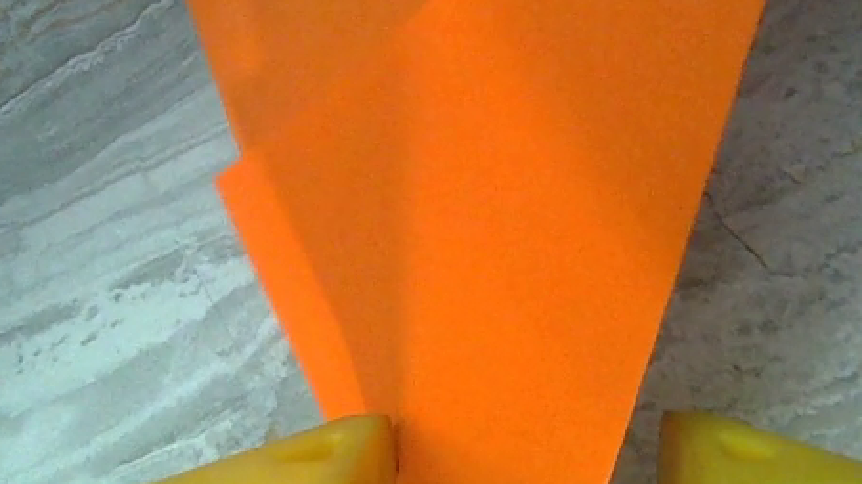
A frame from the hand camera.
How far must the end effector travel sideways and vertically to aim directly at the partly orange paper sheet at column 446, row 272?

Needs 0.4 inches left and 0.8 inches up to point at the partly orange paper sheet.

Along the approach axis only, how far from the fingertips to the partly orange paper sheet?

The partly orange paper sheet: 0.5 inches.

